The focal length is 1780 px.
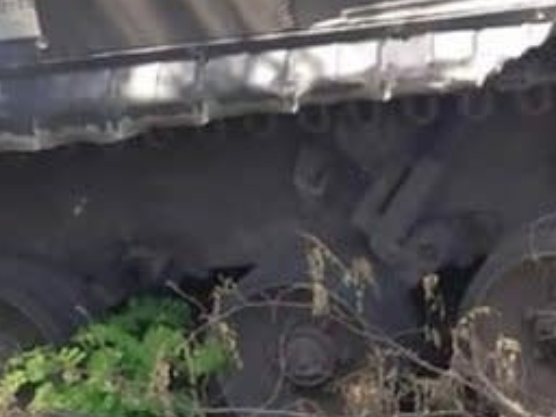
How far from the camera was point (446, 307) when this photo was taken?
7.31 m

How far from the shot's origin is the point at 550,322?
6856 mm

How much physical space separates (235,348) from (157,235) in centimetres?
67

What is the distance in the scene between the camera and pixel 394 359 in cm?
684

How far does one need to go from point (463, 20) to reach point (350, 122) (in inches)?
28.5

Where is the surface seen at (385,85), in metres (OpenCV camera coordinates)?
(0.39, -0.45, 6.44)

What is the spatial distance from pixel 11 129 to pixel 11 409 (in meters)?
1.27

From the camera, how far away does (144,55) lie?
6906 millimetres

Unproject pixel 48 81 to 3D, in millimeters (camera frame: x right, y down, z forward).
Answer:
(-886, -496, 7026)

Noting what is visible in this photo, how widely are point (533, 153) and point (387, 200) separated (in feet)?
2.01

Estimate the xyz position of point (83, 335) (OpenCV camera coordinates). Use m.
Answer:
(-0.78, 0.51, 7.33)

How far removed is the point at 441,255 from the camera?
707 centimetres

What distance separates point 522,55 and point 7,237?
263cm

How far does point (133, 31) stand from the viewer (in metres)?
6.91

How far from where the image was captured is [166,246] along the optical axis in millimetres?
7637

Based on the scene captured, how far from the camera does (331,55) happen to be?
21.6 feet

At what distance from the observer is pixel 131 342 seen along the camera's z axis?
289 inches

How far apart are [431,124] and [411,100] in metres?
0.25
